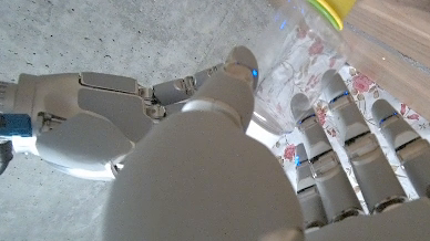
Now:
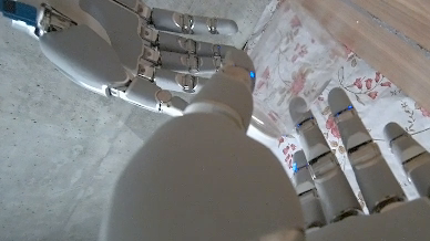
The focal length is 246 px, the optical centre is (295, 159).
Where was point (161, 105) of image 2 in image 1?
hidden
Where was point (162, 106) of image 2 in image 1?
hidden
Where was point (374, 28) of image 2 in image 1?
[404, 66]
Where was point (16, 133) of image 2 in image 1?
[42, 172]
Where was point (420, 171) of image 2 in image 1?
on the gripper
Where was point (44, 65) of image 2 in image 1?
hidden
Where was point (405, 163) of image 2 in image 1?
on the gripper
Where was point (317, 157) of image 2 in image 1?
on the gripper
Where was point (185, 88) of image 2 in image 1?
hidden
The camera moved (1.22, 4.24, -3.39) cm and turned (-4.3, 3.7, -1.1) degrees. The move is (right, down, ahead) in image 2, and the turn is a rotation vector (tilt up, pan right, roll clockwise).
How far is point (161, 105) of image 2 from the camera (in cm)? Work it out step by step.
Same point in image 1: hidden, so can't triangulate
Depth by eye ≈ 23.2 cm
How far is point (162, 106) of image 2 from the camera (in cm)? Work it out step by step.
Same point in image 1: hidden, so can't triangulate
Depth by eye ≈ 23.3 cm
